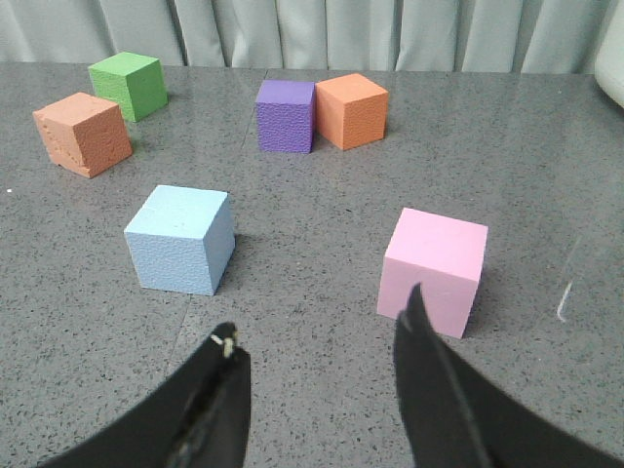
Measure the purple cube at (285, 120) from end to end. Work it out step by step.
Real size ~ 8.0 cm
Endpoints: (285, 81), (285, 151)
Size in the image = 151 - 81 = 70 px
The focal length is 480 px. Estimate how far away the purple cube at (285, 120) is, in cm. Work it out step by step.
Distance = focal length * real size / size in the image = 480 * 8.0 / 70 = 54.9 cm
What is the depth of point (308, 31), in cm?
70.8
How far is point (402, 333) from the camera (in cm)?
10.3
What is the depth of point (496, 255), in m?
0.411
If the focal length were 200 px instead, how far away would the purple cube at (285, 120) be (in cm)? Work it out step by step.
Distance = focal length * real size / size in the image = 200 * 8.0 / 70 = 22.9 cm
